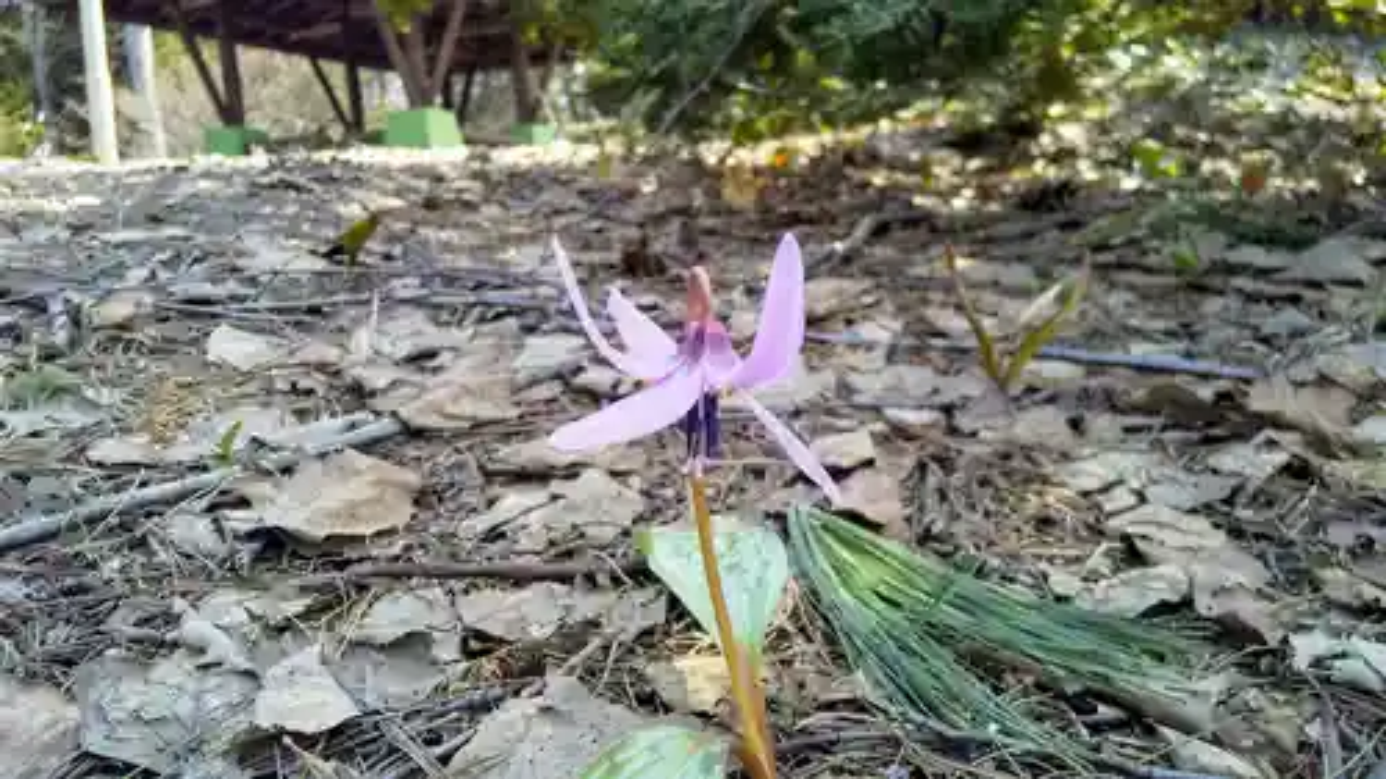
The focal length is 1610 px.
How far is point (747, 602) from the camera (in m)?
0.38
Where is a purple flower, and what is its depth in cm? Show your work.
Position in the image: (694, 367)
Opposite edges: (550, 436), (802, 347)
Size in pixels = sqrt((802 - 550)**2 + (436 - 347)**2) = 267 px
Real size ~ 5.4 cm
Depth = focal length * real size / size in pixels = 1610 * 5.4 / 267 = 32.6 cm
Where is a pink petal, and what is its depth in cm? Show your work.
Position in the image: (777, 320)
Opposite edges: (760, 383), (796, 242)
Size in pixels = sqrt((796 - 760)**2 + (383 - 242)**2) = 146 px
Real size ~ 2.9 cm
Depth = focal length * real size / size in pixels = 1610 * 2.9 / 146 = 32.0 cm
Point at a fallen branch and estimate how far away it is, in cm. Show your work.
Position in the image: (1065, 356)
Opposite edges: (805, 334), (1265, 372)
Size in pixels = sqrt((1265 - 805)**2 + (372 - 334)**2) = 462 px
Real size ~ 17.9 cm
Depth = focal length * real size / size in pixels = 1610 * 17.9 / 462 = 62.4 cm
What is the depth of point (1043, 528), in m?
0.49
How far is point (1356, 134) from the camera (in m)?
0.80
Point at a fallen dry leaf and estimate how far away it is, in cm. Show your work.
Position in the image: (342, 497)
Opposite edges: (261, 508), (419, 486)
Size in pixels = sqrt((419 - 261)**2 + (508 - 486)**2) = 160 px
Real size ~ 4.8 cm
Depth = focal length * real size / size in pixels = 1610 * 4.8 / 160 = 48.3 cm
